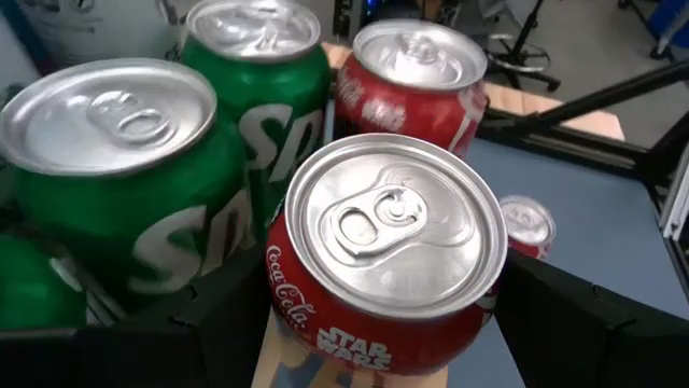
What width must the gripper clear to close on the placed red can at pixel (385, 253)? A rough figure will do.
~0.06 metres

